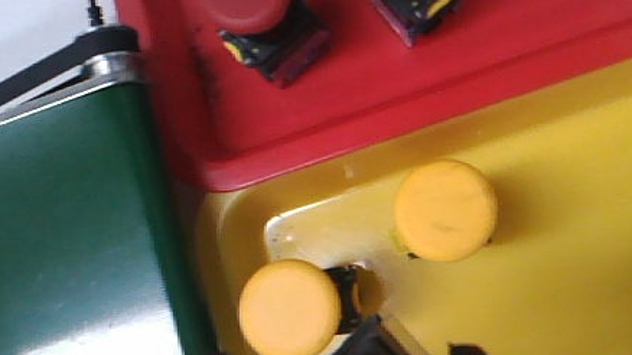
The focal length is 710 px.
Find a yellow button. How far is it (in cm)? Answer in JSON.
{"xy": [446, 199], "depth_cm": 25.6}
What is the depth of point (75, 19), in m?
0.370
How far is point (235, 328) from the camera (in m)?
0.307
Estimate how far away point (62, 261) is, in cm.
28.3
